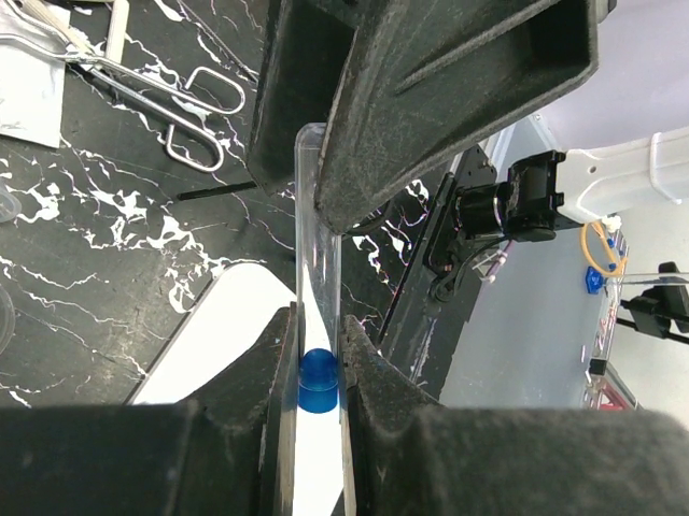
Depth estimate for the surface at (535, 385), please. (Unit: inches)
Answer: ~28.0in
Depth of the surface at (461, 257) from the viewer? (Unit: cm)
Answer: ~58.7cm
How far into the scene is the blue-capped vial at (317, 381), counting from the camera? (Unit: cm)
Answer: ~12.9cm
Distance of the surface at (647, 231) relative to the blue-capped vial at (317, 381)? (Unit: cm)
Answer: ~254.1cm
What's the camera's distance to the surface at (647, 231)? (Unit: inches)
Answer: ~87.6in
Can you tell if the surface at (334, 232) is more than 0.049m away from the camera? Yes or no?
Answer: yes
